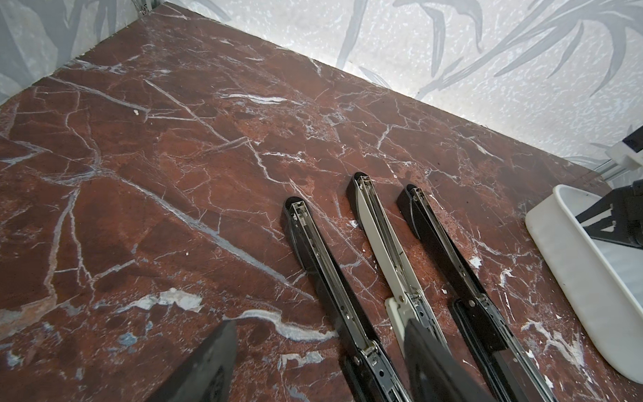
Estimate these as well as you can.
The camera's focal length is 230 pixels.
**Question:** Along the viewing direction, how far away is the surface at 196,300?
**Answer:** Around 18.8 centimetres.

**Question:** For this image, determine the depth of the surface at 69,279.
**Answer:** Around 17.0 centimetres.

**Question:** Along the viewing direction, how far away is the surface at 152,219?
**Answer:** Around 21.1 centimetres.

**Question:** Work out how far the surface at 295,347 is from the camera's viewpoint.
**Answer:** Around 19.2 centimetres.

